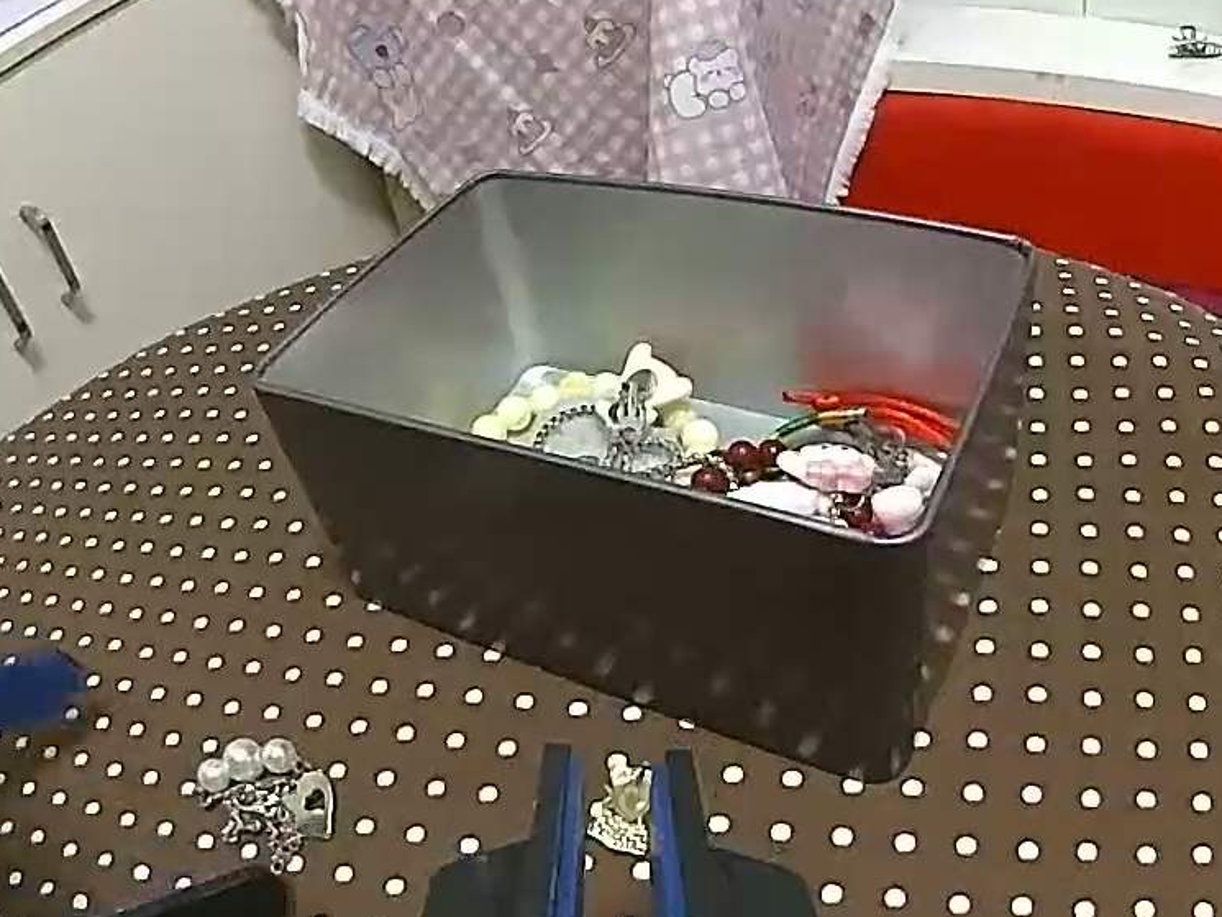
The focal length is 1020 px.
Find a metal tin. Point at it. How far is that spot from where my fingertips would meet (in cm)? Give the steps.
Where the fingertips would meet: at (617, 810), depth ≈ 12.9 cm
Metal tin: at (807, 638), depth ≈ 16.7 cm
Forward = object depth - fingertip depth = 16.7 - 12.9 = 3.8 cm
Right of the fingertips ≈ 3.2 cm
Down from the fingertips ≈ -1.8 cm
Straight-line distance = √(forward² + right² + down²) = √(3.8² + 3.2² + (-1.8)²) = 5.3 cm
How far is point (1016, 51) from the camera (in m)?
1.21
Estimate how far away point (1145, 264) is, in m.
1.22
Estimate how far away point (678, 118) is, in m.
0.86
